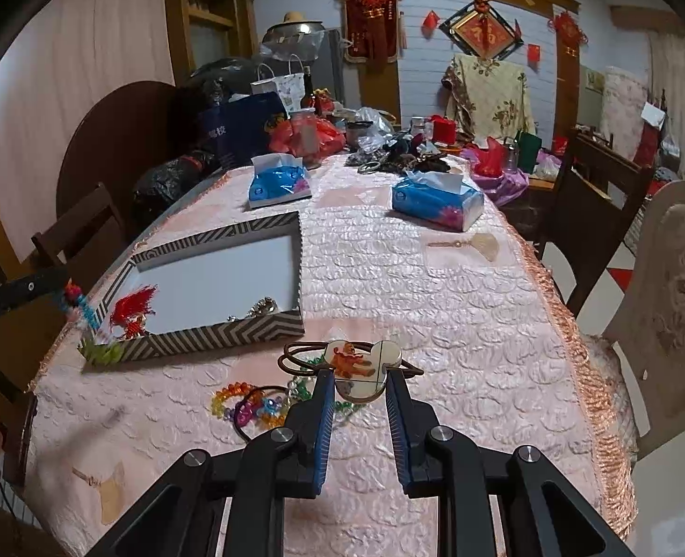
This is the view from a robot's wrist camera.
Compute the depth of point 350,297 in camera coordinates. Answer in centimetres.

32.6 cm

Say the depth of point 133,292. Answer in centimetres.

39.6 cm

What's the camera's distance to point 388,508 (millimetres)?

150 mm

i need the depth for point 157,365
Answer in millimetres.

273 mm

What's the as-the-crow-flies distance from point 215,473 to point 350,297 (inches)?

10.7 in

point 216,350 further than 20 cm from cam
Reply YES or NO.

YES

